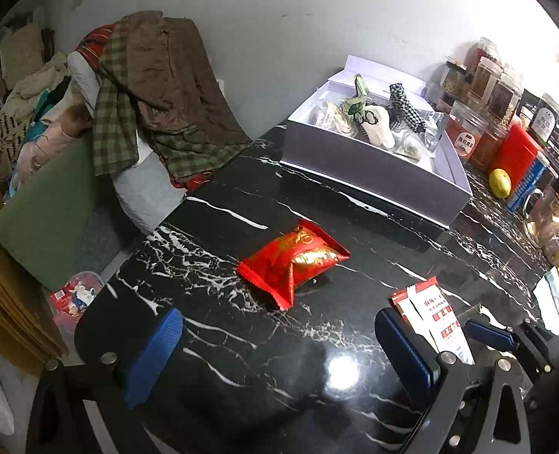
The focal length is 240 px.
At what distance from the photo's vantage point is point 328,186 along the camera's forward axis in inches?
9.99

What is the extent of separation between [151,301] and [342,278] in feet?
0.505

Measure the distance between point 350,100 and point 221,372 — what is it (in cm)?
34.7

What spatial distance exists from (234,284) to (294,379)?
8.4cm

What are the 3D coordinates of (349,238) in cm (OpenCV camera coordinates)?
(6.5, 1.0, 21.1)

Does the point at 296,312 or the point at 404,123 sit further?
the point at 404,123

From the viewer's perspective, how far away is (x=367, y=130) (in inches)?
11.57

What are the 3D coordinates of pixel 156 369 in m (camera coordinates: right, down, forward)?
(-0.049, 0.055, 0.070)

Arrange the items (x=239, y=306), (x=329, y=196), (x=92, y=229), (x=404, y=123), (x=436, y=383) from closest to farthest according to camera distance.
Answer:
(x=436, y=383), (x=239, y=306), (x=329, y=196), (x=404, y=123), (x=92, y=229)

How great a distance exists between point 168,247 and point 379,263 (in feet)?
0.613

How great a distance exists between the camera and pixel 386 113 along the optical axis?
0.269m

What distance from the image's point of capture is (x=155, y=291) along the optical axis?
0.526ft

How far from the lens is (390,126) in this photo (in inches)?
11.36

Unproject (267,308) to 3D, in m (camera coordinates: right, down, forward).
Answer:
(-0.008, 0.059, 0.163)

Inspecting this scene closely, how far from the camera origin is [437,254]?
21.0 cm

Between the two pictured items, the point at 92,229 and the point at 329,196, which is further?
the point at 92,229

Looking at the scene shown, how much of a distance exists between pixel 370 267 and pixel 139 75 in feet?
2.214

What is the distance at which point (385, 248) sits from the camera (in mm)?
208

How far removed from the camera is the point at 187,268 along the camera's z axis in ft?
0.579

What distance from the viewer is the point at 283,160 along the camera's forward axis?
27.1 centimetres

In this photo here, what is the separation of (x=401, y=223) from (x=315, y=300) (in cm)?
13.6

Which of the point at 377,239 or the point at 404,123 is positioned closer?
the point at 377,239

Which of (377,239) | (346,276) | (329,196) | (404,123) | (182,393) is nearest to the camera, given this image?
(182,393)
